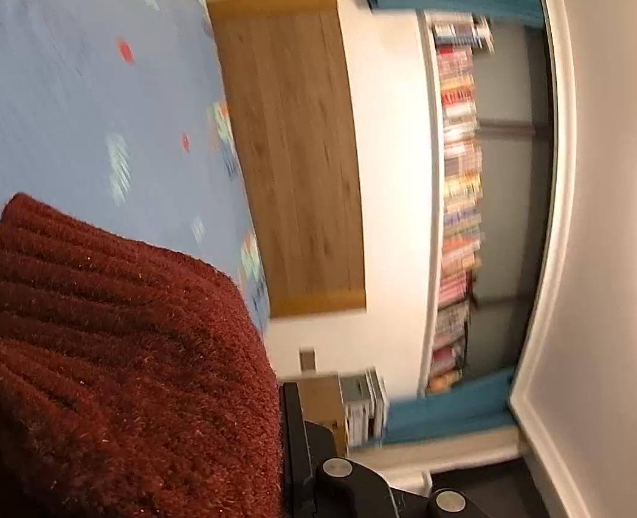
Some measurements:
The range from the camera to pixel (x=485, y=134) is 173 cm.
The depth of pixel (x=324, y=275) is 182 cm.
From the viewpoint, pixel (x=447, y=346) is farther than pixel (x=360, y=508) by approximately 213 cm.
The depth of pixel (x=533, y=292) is 220 cm.
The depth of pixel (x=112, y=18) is 46 cm.
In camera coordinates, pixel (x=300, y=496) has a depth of 7 cm.
